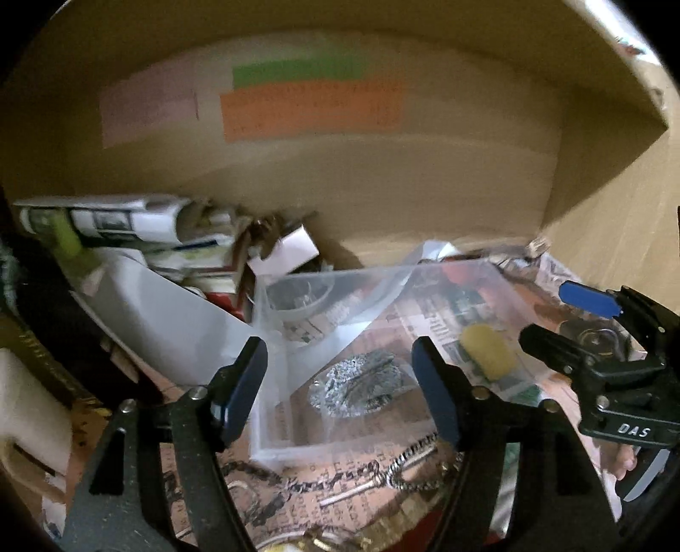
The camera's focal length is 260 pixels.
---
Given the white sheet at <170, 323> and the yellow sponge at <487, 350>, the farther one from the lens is the yellow sponge.
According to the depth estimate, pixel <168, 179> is 258 mm from the camera.
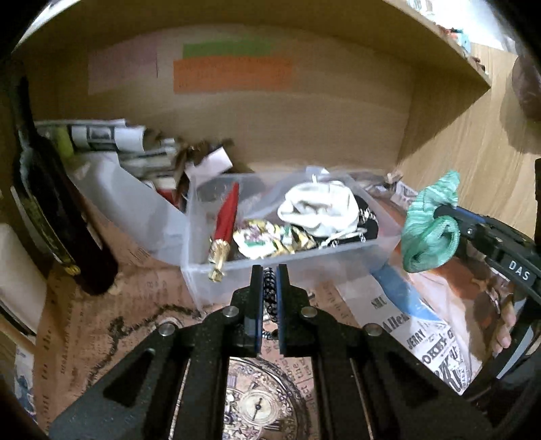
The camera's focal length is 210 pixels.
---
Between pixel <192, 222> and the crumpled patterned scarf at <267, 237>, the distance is 83 mm.
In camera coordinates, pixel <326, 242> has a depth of 225 mm.
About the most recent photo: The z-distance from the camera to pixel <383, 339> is 56 mm.
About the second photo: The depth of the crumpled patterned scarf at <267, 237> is 182 mm.
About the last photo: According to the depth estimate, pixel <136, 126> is 202 mm from the camera.
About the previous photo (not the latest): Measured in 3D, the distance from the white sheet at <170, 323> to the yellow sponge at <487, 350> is 309 mm.
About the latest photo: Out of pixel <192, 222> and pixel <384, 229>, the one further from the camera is pixel <384, 229>.
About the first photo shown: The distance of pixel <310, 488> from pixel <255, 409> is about 91 mm.
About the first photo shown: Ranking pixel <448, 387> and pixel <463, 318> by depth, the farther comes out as pixel <463, 318>.
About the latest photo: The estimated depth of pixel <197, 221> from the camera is 222 mm.
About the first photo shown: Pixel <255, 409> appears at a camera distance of 137 mm.
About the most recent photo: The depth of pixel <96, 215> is 182 mm.
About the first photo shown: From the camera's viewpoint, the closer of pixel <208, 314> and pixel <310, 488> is pixel <310, 488>.
